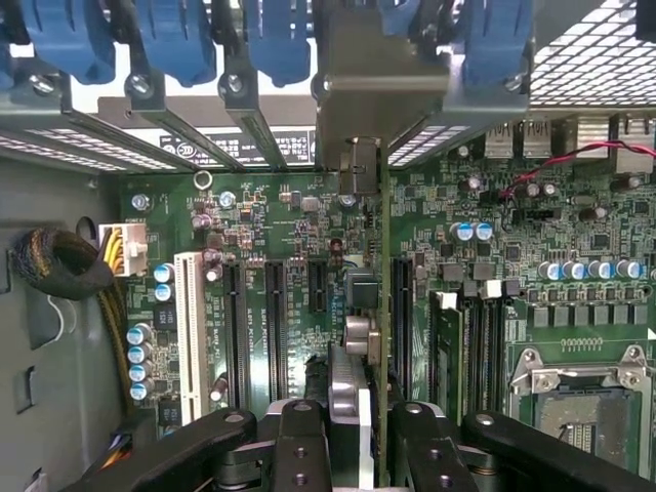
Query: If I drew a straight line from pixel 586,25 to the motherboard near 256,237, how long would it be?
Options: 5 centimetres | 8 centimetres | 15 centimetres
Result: 15 centimetres
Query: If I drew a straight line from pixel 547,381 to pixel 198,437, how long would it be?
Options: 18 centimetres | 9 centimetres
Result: 18 centimetres
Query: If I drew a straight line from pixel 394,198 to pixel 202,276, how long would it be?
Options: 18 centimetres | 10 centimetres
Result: 10 centimetres
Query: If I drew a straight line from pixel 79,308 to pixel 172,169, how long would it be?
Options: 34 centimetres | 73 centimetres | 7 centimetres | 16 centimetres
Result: 7 centimetres
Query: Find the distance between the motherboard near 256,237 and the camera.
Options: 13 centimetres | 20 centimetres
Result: 20 centimetres
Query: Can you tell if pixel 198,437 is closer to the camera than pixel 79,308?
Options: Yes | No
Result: Yes
